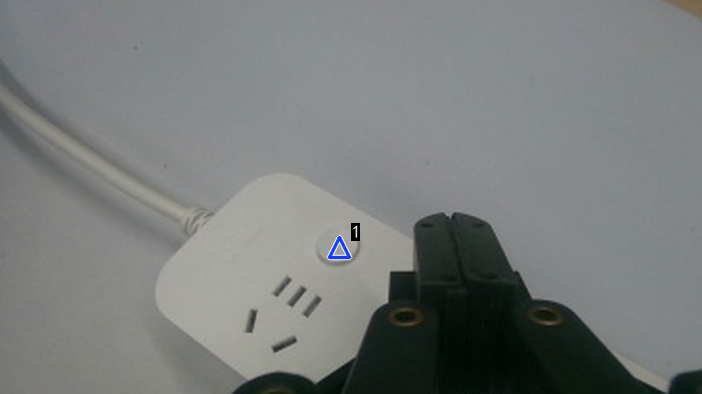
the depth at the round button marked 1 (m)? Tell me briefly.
Maybe 0.144m.
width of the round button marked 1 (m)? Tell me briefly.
0.014m
